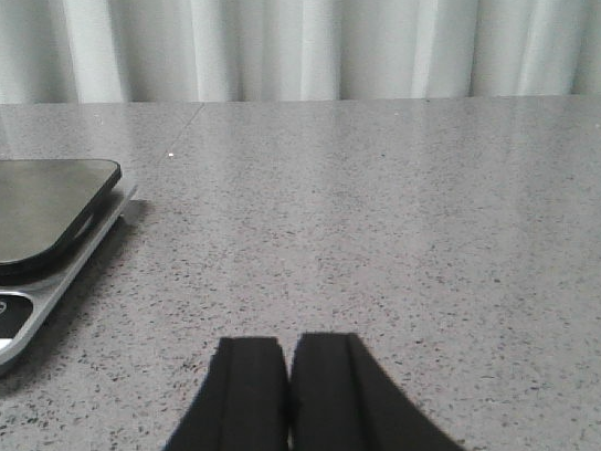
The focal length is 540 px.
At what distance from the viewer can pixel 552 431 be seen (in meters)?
0.21

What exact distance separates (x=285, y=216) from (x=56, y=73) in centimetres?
49.5

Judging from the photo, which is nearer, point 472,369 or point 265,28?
point 472,369

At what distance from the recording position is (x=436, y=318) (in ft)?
0.89

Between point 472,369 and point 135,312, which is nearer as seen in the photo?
point 472,369

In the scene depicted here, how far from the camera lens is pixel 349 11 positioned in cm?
66.9

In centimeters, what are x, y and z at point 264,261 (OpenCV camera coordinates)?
(-2.1, 2.1, 32.4)

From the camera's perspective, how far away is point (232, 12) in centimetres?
66.2

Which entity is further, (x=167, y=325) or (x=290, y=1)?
(x=290, y=1)

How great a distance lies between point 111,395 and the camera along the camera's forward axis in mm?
225

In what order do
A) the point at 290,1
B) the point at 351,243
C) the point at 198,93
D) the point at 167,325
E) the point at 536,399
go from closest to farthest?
the point at 536,399 < the point at 167,325 < the point at 351,243 < the point at 290,1 < the point at 198,93

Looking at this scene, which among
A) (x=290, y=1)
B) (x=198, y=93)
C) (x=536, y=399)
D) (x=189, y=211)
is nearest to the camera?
(x=536, y=399)

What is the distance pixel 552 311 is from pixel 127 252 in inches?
9.47

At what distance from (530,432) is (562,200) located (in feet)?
0.76

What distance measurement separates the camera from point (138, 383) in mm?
231

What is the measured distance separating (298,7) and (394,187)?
1.108 ft

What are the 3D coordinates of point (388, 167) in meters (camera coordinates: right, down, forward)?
(0.074, -0.049, 0.464)

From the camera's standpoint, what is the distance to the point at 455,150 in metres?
0.50

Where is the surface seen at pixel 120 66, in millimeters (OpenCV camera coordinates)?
(-227, -200, 683)

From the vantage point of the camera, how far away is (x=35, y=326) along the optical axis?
0.24 m

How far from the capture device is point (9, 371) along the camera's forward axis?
0.24 m

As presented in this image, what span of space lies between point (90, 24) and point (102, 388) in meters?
0.56

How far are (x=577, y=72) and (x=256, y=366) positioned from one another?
2.347 feet
